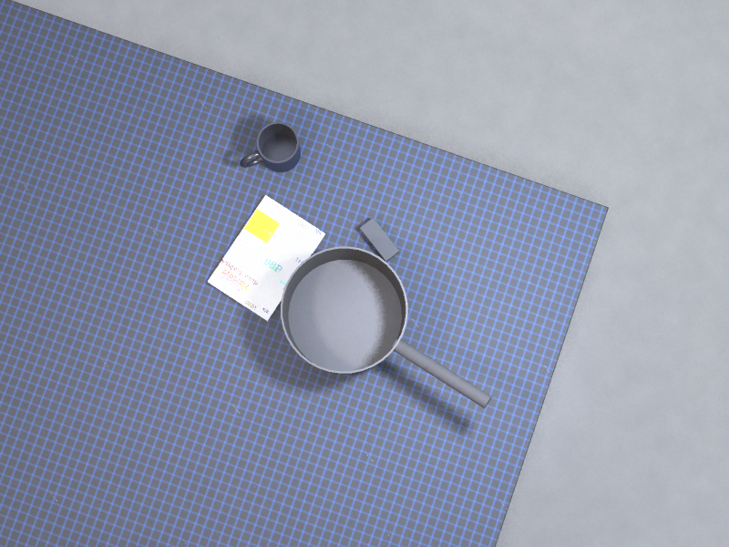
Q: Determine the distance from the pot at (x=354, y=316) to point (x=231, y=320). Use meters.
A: Roughly 0.2m
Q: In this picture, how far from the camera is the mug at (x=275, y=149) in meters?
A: Roughly 2.1m
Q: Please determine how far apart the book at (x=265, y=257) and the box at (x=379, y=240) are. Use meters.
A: Roughly 0.2m
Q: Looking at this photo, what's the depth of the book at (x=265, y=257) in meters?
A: Roughly 2.1m
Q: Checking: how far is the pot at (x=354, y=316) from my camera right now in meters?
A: Roughly 2.0m
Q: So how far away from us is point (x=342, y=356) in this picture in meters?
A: Roughly 2.0m
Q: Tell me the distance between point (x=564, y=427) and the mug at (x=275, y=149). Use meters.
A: Roughly 1.1m
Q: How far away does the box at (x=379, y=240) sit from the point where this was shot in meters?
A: Roughly 2.0m
